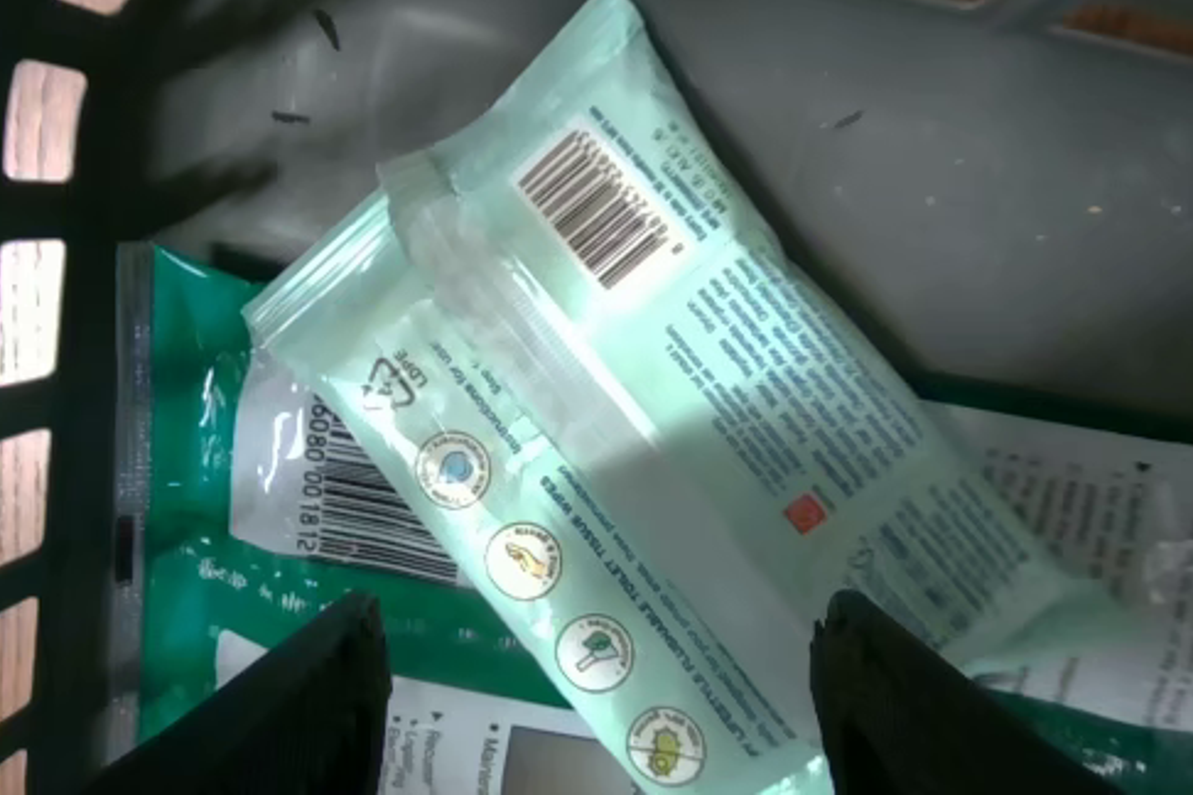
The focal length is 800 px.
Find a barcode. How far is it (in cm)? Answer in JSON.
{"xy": [578, 185], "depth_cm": 12.8}
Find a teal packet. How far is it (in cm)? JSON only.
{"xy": [671, 462], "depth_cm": 12.7}
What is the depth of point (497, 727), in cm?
15.1
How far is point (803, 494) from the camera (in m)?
0.126
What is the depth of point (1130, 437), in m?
0.140
